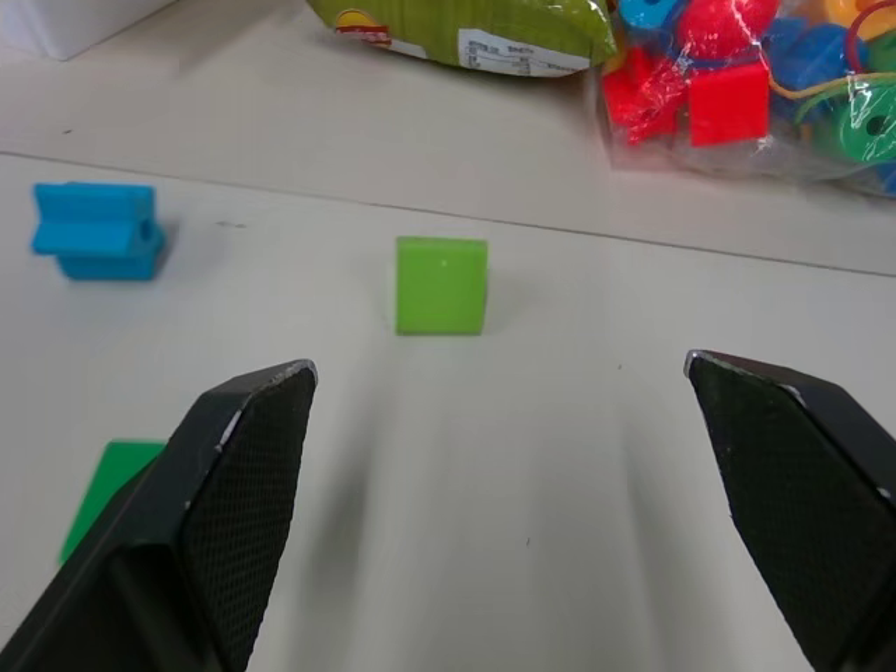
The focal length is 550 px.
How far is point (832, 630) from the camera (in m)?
0.07
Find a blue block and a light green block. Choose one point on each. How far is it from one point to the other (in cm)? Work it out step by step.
Blue block: pixel (101, 230), depth ≈ 17.4 cm
Light green block: pixel (443, 272), depth ≈ 17.7 cm
Difference across the image ≈ 11.0 cm
Depth difference = 17.7 − 17.4 = 0.3 cm
Straight-line distance = √(difference across the image² + depth difference²) = √(11.0² + 0.3²) = 11.0 cm
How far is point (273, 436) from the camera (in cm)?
8.1
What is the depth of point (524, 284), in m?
0.21
